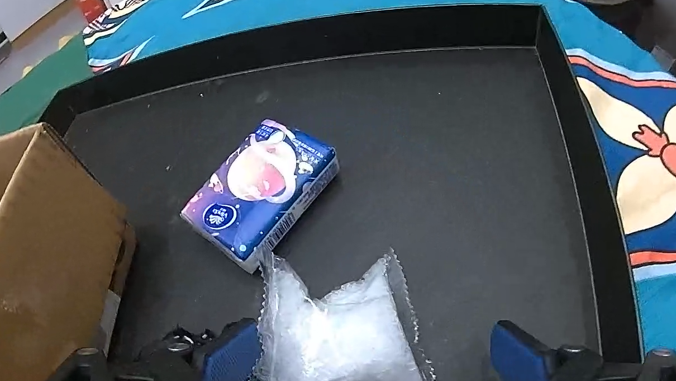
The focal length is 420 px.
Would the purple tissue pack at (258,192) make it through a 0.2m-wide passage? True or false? true
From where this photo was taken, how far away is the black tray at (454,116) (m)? 0.227m
